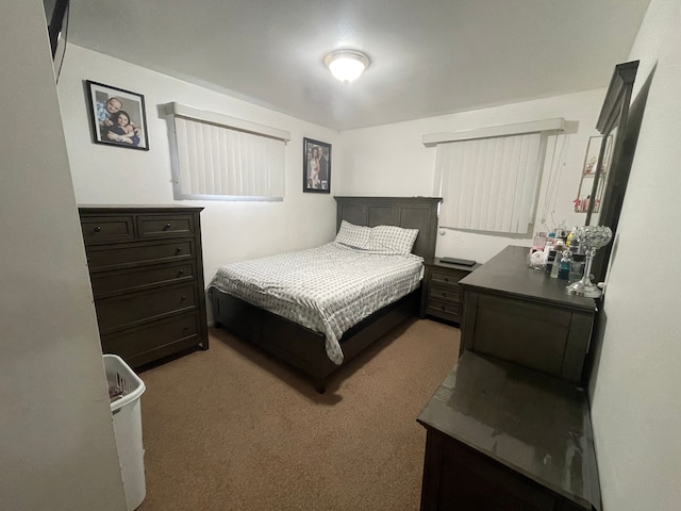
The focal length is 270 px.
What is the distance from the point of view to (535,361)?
1.18m

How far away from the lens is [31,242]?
602 mm

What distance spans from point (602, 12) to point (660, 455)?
6.63ft

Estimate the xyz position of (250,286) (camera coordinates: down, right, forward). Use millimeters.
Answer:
(262, -751, 2271)

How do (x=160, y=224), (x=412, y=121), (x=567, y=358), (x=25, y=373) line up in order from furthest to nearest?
1. (x=412, y=121)
2. (x=160, y=224)
3. (x=567, y=358)
4. (x=25, y=373)

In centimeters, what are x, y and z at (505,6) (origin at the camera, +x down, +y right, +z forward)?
(-126, 84, 138)

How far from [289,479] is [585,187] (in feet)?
10.7

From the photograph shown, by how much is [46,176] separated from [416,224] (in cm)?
326

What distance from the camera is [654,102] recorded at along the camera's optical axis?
2.91 ft

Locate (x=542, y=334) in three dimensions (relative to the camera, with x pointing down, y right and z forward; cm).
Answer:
(34, 85, 115)

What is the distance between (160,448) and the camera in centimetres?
148

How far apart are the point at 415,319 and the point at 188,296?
7.71ft

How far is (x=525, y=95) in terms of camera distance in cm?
254

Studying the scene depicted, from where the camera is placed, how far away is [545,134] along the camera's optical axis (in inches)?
103

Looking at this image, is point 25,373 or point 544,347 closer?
point 25,373

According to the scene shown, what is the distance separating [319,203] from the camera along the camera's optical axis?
3.93 meters

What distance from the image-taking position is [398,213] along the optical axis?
3547 mm

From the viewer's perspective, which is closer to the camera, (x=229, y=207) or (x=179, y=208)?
(x=179, y=208)

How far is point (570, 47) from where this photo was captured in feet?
5.69

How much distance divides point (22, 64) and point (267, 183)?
264 cm

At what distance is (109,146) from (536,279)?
3.05 metres

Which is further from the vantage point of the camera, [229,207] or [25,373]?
[229,207]

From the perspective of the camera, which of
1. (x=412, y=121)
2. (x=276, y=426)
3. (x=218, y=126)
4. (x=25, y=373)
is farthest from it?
(x=412, y=121)
